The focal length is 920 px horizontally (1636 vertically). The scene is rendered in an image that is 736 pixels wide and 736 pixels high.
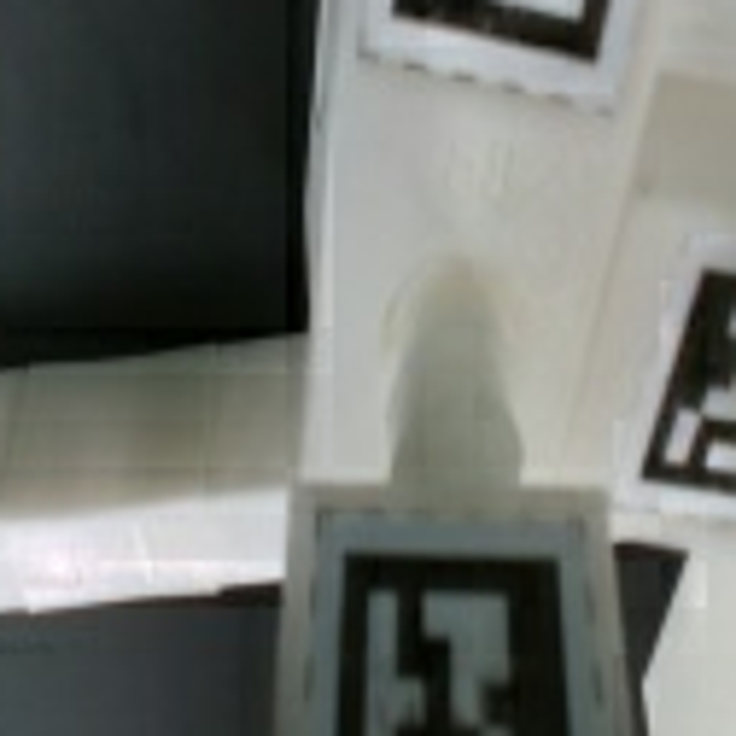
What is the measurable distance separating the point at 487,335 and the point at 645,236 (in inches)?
0.72

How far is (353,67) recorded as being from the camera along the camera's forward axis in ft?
0.301

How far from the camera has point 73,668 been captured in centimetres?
30.8

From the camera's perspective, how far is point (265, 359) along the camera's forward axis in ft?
0.808

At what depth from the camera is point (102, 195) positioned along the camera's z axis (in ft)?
0.748

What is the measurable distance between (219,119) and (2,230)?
60mm

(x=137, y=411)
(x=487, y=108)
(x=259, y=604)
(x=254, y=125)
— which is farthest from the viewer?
(x=259, y=604)

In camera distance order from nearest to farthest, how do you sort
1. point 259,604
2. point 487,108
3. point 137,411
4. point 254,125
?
point 487,108 → point 254,125 → point 137,411 → point 259,604

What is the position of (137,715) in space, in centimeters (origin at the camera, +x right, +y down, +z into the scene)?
(-7.9, 6.7, 31.9)

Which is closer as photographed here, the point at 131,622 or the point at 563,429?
the point at 563,429

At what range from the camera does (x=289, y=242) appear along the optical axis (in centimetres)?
23.2

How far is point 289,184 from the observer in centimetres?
22.5

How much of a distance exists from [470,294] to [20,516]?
6.53 inches

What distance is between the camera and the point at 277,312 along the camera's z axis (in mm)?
243

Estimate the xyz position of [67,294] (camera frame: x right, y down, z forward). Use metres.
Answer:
(-0.078, -0.011, 0.241)

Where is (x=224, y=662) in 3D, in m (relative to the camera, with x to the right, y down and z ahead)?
(-0.047, 0.055, 0.306)

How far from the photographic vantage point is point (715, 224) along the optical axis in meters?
0.100

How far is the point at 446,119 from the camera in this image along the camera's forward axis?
9.4cm

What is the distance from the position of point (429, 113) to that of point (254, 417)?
0.152 m

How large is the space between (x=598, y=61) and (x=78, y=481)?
0.178 metres

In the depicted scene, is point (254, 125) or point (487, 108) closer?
point (487, 108)

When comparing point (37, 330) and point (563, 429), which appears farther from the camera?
point (37, 330)

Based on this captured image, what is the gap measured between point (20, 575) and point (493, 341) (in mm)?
175
